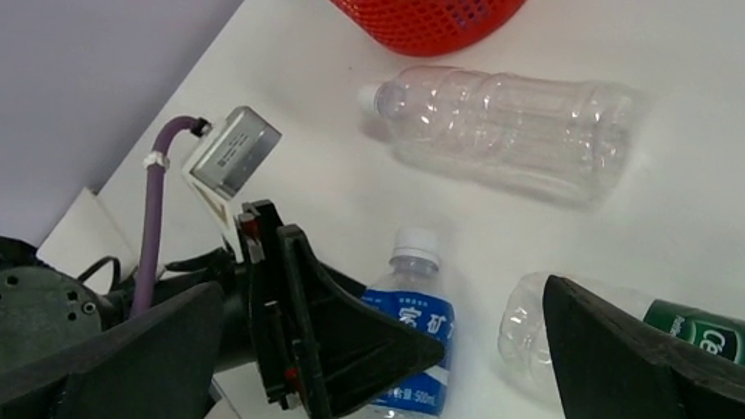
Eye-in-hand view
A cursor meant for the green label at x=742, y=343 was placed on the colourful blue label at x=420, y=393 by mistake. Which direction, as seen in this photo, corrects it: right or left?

right

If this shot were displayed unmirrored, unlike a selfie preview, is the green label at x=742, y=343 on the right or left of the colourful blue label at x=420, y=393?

right

